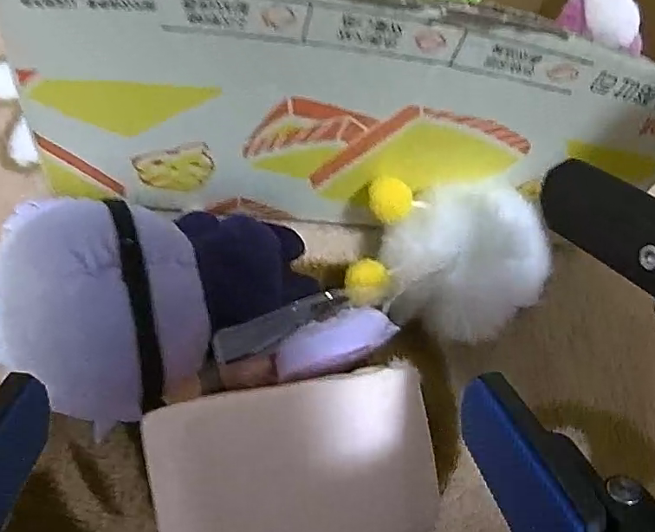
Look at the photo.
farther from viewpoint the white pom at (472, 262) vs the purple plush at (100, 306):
the white pom
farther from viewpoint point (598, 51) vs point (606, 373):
point (606, 373)
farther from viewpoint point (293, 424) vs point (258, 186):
point (258, 186)
